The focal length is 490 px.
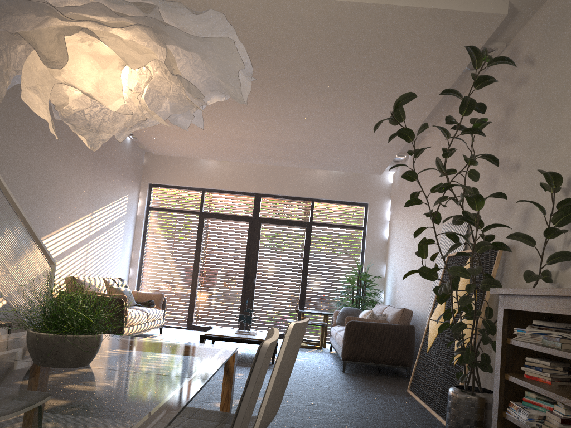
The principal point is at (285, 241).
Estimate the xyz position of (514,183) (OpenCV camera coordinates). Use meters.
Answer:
(1.99, -0.50, 4.29)

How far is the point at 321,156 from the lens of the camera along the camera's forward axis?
8.82 m

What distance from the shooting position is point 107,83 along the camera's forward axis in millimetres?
1604

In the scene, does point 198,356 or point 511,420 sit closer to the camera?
point 198,356

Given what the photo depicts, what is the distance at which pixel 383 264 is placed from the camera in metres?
9.94

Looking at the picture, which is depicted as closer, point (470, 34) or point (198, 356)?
point (198, 356)

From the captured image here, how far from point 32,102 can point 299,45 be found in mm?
3683

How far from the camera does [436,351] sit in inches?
199

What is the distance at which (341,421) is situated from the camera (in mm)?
4032

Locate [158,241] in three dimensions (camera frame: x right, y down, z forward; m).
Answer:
(-2.64, 0.01, 10.23)

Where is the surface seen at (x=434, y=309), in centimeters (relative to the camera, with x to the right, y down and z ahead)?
(179, 82, 591)

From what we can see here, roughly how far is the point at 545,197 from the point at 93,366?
3405 mm

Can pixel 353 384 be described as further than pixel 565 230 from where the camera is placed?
Yes

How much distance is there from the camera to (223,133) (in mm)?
8017

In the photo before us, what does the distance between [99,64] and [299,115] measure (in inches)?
214

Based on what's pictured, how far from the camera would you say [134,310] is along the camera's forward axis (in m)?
7.40

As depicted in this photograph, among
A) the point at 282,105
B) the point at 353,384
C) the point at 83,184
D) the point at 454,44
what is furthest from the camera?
the point at 83,184

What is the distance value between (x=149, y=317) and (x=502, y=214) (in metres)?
5.48

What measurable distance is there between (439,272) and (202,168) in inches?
229

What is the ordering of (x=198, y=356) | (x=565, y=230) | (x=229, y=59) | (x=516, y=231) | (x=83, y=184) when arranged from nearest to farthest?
(x=229, y=59) → (x=198, y=356) → (x=565, y=230) → (x=516, y=231) → (x=83, y=184)

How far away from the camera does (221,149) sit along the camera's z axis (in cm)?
901

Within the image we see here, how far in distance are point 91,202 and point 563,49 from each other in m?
6.69

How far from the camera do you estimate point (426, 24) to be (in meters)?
4.29
